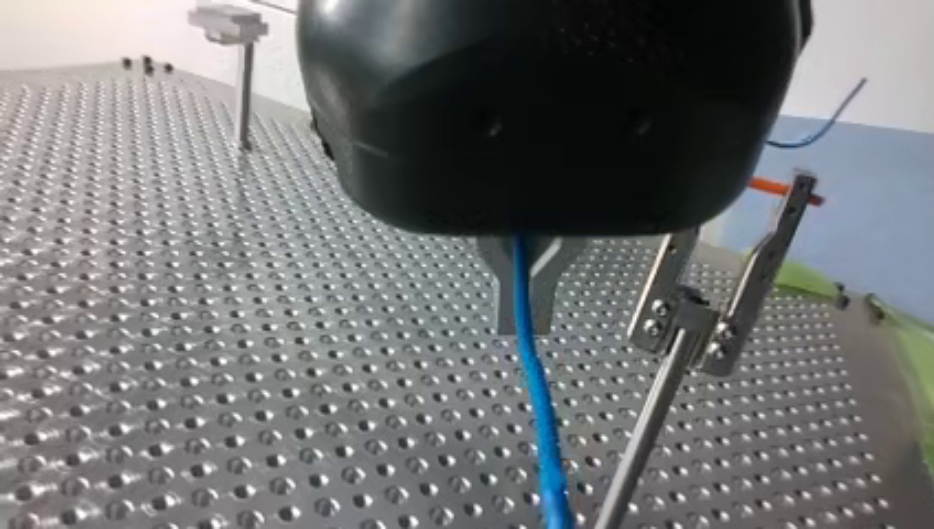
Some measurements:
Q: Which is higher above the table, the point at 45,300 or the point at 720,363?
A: point at 720,363
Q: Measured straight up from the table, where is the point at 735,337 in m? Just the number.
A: 0.118
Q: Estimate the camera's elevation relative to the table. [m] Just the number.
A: 0.202
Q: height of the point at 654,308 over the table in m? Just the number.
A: 0.119
